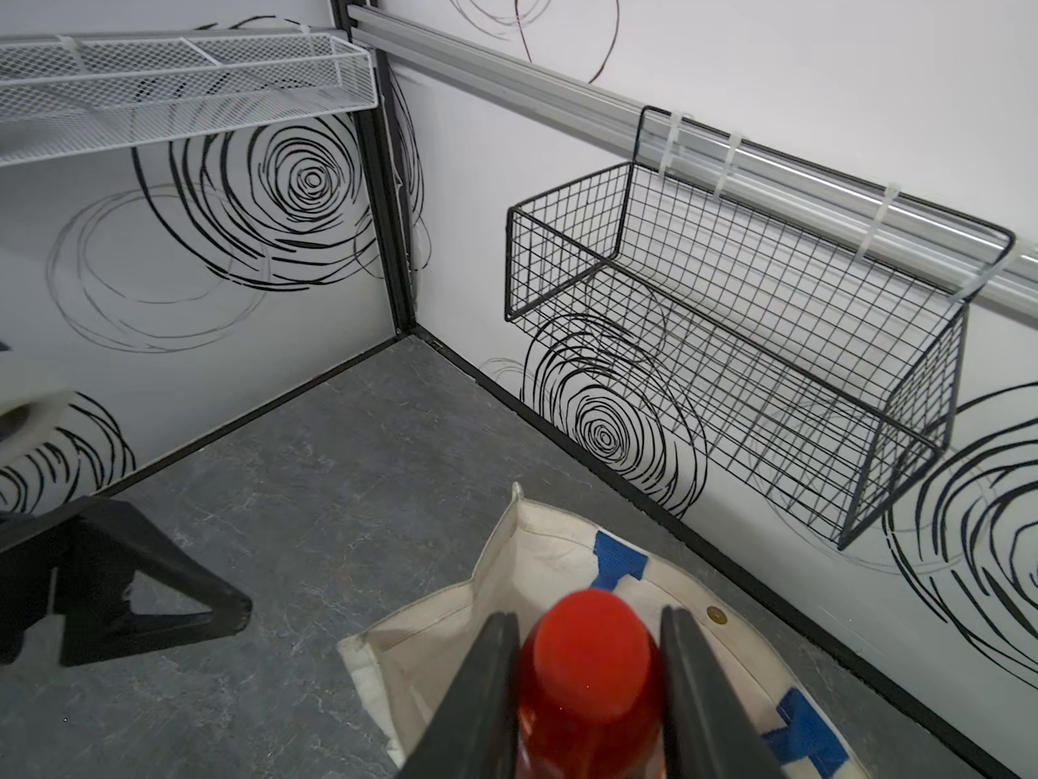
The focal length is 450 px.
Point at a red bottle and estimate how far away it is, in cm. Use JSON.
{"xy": [593, 697], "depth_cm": 7.5}
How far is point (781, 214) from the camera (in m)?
0.326
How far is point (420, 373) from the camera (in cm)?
71.6
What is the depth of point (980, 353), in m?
0.329
